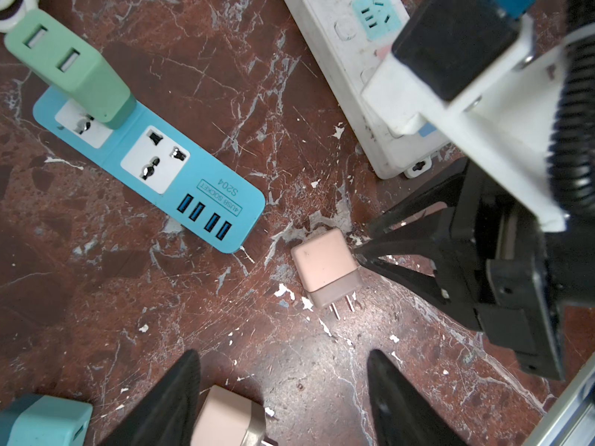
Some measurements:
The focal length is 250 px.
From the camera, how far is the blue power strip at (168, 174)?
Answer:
16.7 cm.
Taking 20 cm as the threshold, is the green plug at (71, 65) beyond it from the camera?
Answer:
No.
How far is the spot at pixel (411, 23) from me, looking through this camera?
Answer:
8.7 cm.
